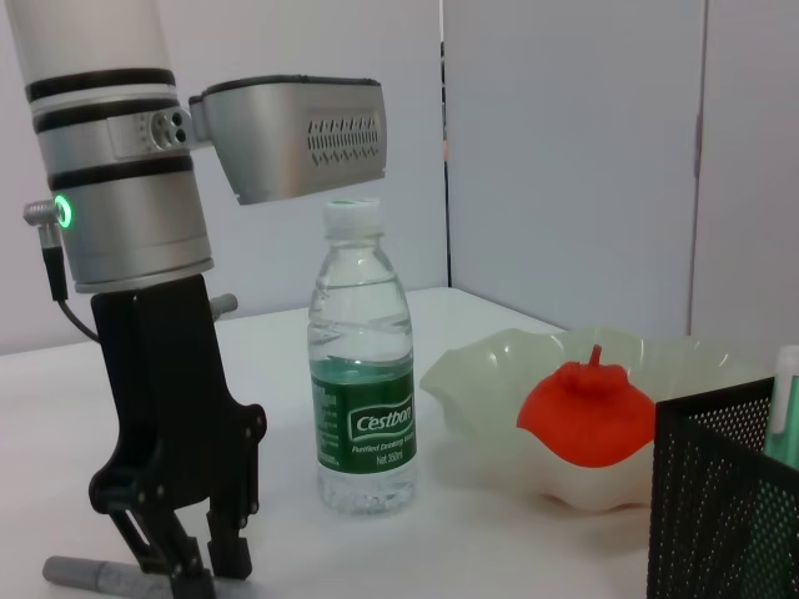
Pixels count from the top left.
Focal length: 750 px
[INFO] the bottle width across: 5.8 centimetres
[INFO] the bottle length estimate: 17.5 centimetres
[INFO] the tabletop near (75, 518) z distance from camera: 44.6 centimetres
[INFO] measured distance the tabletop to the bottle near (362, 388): 19.0 centimetres
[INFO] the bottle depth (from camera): 41.0 centimetres
